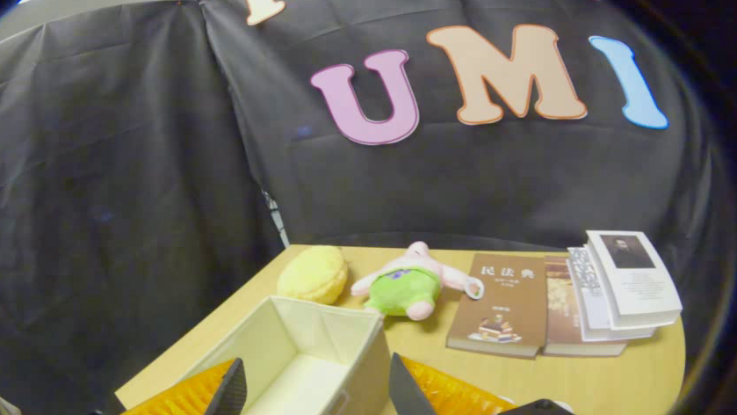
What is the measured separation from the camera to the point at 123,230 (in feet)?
1.843

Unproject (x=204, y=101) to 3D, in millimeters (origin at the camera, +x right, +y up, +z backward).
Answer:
(-544, 456, -834)

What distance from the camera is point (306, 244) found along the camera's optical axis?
1.029 m

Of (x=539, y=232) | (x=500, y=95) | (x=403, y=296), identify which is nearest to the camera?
(x=403, y=296)

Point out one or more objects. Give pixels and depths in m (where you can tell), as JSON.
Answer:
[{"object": "wooden table", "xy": [610, 381]}, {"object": "beige fabric storage box", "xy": [356, 381], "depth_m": 0.249}, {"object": "yellow round cushion", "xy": [312, 274], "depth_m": 0.588}]

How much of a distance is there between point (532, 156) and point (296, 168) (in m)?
0.748

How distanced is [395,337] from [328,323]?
0.569 feet

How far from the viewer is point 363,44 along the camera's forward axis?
732mm

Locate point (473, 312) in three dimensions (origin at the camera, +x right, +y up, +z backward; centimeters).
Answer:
(19.1, -19.9, -45.1)

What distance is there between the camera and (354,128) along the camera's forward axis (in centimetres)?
84.9

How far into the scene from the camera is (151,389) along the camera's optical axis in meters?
0.352

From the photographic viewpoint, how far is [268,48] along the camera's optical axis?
0.834 meters

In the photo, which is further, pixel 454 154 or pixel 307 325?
pixel 454 154

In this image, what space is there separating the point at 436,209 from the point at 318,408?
666 mm

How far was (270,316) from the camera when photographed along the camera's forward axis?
0.400 meters

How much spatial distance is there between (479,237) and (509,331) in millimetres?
450

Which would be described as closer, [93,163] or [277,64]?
[93,163]

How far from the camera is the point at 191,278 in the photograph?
0.733 metres
